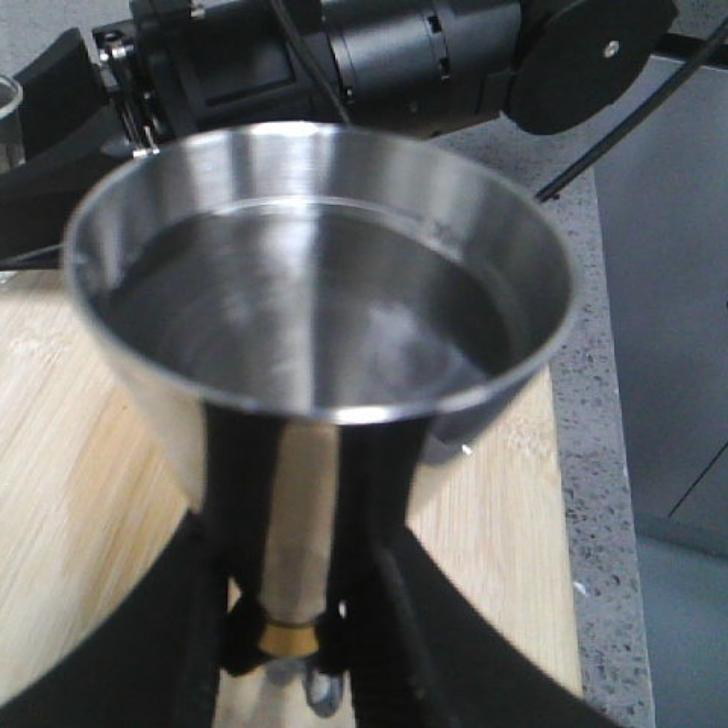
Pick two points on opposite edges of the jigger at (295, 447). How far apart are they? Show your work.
True span: about 7.5 cm
Endpoints: (294, 123), (296, 663)
Apparent span = sqrt((296 - 294)^2 + (663 - 123)^2) = 540 px
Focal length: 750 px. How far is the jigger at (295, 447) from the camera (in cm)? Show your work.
Distance from the camera = focal length * true span / apparent span = 750 * 7.5 / 540 = 10.4 cm
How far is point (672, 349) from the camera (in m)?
0.84
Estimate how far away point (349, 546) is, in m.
0.09
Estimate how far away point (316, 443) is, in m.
0.07
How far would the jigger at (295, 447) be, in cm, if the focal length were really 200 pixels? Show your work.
Distance from the camera = focal length * true span / apparent span = 200 * 7.5 / 540 = 2.8 cm
